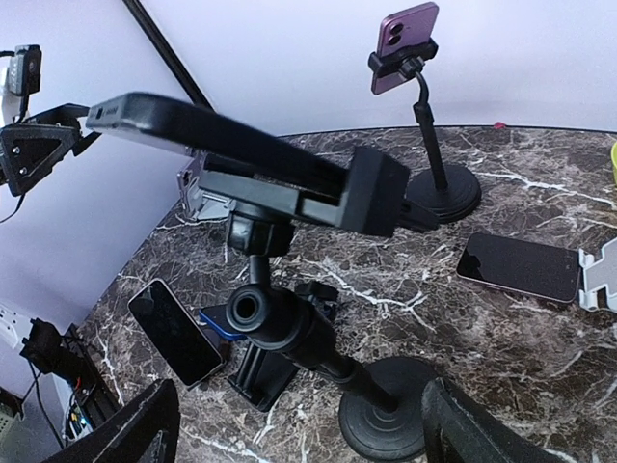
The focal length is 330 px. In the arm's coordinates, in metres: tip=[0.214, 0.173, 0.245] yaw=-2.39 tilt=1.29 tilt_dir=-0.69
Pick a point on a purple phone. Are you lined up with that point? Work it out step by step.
Purple phone: at (406, 28)
Spot straight below the gripper: (412, 462)
Offset right in the image ≈ 0.125 m
Offset up in the image ≈ 0.309 m
Image right, in the arm's axes = (cos(yaw), sin(yaw)) = (cos(-2.39), sin(-2.39)) = (-0.731, -0.683)
Image up, in the arm's axes = (-sin(yaw), cos(yaw)) = (0.683, -0.731)
Move = offset right × image right + offset up × image up = 0.125 × (-0.731, -0.683) + 0.309 × (0.683, -0.731) = (0.120, -0.311) m
New position = tip + move = (0.214, 0.173) + (0.120, -0.311) = (0.334, -0.138) m
Distance to move = √(0.120² + (-0.311)²) = 0.333 m
Lined up (within 0.02 m)? 0.333 ≥ 0.02, so no
